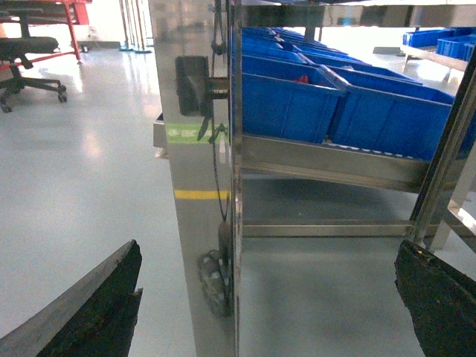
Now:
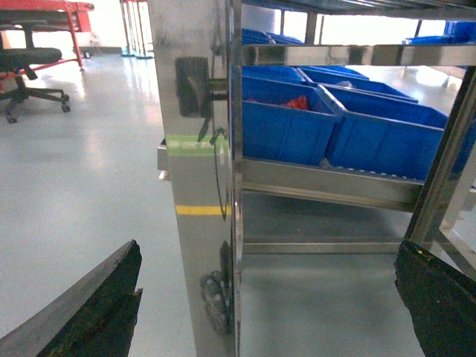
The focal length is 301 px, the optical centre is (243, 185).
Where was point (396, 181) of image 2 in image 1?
[401, 159]
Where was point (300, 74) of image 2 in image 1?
[301, 57]
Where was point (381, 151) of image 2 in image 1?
[386, 129]
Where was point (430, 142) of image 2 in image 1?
[436, 119]
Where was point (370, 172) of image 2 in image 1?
[374, 151]
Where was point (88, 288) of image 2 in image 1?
on the gripper
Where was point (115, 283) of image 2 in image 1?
on the gripper
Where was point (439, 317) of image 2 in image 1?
on the gripper
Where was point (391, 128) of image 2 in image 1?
[397, 104]
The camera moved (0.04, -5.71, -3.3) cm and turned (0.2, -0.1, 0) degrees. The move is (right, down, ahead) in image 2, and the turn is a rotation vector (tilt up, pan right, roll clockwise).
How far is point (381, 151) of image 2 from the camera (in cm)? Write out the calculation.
In image 1: (386, 129)
Lens distortion: small
Corrected for the turn = (386, 129) rotated by (-0.2, 0.1, 0) degrees = (387, 130)
Parallax in y = 130 − 151 = -21 px
Pixels from centre = 130 − 185 = -55 px
Depth = (focal length × move down − pixels from centre × move ahead) ÷ parallax = (301 × (-5.71) − (-55) × (-3.3)) ÷ (-21) = (-1718.71 − 181.5) ÷ (-21) = -1900.21 ÷ (-21) = 90.5 cm
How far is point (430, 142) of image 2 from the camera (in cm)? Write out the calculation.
In image 1: (436, 119)
Lens distortion: small
Corrected for the turn = (436, 119) rotated by (-0.2, 0.1, 0) degrees = (437, 120)
Parallax in y = 120 − 142 = -22 px
Pixels from centre = 120 − 185 = -65 px
Depth = (focal length × move down − pixels from centre × move ahead) ÷ parallax = (301 × (-5.71) − (-65) × (-3.3)) ÷ (-22) = (-1718.71 − 214.5) ÷ (-22) = -1933.21 ÷ (-22) = 87.9 cm
